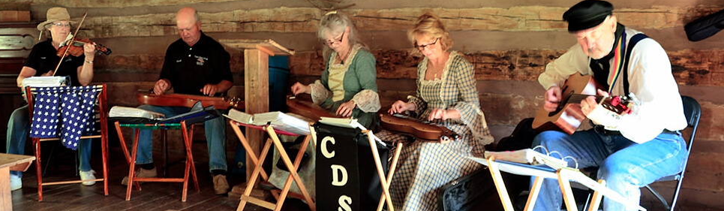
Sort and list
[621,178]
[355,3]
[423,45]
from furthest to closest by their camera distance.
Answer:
[355,3], [423,45], [621,178]

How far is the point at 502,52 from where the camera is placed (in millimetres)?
4325

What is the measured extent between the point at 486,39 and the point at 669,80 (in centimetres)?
151

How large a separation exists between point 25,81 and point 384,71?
2.53 metres

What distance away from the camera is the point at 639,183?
303 centimetres

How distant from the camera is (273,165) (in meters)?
4.20

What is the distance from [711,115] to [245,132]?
116 inches

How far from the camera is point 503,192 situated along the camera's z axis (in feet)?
9.17

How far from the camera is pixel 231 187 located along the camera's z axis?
15.1 ft

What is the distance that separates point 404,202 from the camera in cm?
360

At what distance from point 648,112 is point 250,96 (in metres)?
2.41

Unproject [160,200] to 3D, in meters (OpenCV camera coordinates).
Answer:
(-1.38, 0.65, 4.28)

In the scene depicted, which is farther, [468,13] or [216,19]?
[216,19]

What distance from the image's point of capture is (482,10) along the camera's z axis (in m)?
4.36

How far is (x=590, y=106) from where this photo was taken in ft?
9.44

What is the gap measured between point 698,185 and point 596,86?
1.31 m

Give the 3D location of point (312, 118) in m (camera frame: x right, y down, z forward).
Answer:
(-0.31, 0.08, 4.00)

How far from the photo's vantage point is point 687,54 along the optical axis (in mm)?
3909

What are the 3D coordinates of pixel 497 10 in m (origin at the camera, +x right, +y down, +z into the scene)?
(0.91, -0.64, 4.32)

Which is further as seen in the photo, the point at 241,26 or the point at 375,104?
the point at 241,26

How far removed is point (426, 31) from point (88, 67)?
2.77m

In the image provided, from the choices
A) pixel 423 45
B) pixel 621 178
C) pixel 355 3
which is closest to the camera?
pixel 621 178

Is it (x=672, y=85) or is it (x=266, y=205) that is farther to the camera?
(x=266, y=205)
